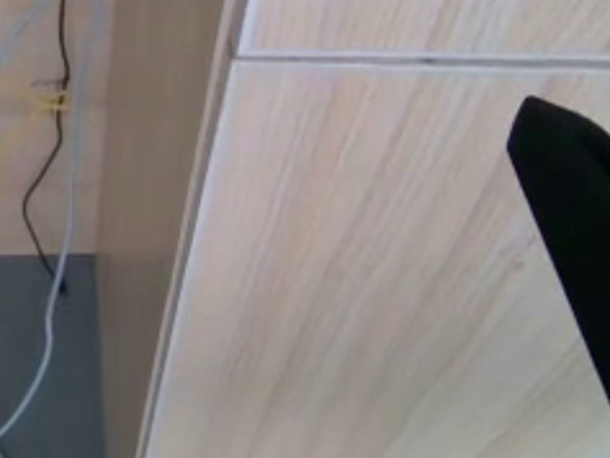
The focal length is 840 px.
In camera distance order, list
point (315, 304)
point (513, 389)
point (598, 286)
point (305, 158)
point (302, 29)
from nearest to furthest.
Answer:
point (598, 286), point (302, 29), point (305, 158), point (315, 304), point (513, 389)

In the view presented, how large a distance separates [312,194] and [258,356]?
168 millimetres

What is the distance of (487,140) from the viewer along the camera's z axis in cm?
46.8

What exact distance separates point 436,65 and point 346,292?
0.600ft

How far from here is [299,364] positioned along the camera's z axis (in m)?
0.62

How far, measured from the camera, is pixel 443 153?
46.8 centimetres

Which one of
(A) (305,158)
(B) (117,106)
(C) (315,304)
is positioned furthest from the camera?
(B) (117,106)

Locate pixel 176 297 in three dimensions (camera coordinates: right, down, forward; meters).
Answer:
(-0.079, 0.043, 0.530)

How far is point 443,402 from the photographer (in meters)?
0.69

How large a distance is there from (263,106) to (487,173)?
139mm

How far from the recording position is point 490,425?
2.423 feet

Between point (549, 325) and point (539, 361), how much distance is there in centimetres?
4.9

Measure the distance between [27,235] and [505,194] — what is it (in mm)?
834

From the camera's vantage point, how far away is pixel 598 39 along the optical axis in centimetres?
42.6

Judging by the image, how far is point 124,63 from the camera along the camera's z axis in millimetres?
742

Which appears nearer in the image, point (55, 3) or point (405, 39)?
point (405, 39)

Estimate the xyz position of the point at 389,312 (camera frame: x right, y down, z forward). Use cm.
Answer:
(5.2, 5.4, 58.2)

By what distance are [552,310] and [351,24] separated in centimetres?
30.0

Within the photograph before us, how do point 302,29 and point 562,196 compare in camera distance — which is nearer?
point 562,196

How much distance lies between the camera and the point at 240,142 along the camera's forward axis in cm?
43.3

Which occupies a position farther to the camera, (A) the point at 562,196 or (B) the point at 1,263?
(B) the point at 1,263

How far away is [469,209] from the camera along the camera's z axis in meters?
0.51

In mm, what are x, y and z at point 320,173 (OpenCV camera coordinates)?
(7, -28, 463)
